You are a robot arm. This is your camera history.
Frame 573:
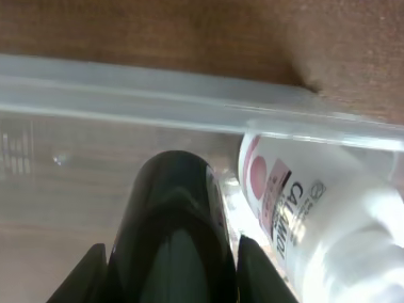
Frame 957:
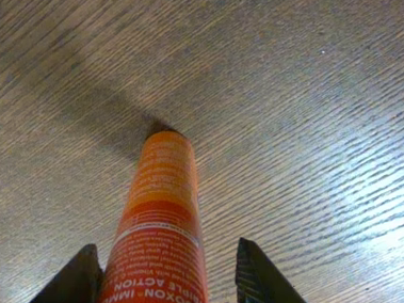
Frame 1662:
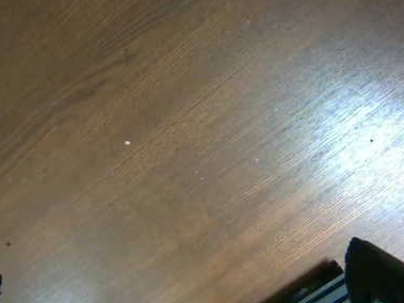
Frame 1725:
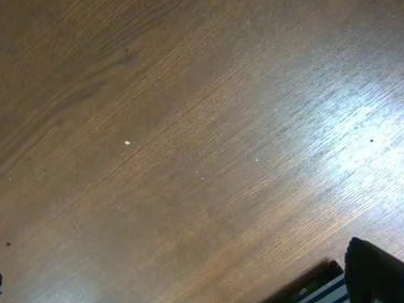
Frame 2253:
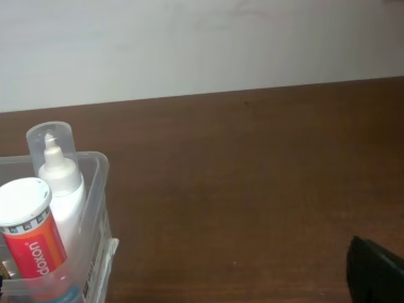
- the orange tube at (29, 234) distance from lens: 17 centimetres.
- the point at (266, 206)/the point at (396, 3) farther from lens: The point at (396, 3).
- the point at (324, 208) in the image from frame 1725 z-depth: 40 centimetres.
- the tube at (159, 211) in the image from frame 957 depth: 10 centimetres.
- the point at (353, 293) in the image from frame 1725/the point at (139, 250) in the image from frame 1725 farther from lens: The point at (139, 250) in the image from frame 1725.
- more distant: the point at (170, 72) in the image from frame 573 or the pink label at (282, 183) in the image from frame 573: The point at (170, 72) in the image from frame 573.
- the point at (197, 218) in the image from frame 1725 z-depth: 38 centimetres.
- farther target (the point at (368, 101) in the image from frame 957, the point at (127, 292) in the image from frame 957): The point at (368, 101) in the image from frame 957.
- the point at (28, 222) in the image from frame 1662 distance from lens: 36 centimetres.
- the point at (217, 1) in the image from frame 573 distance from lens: 18 centimetres.
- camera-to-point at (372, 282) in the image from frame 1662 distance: 9 centimetres.
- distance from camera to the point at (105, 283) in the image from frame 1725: 40 centimetres.
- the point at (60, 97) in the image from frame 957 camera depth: 17 centimetres.
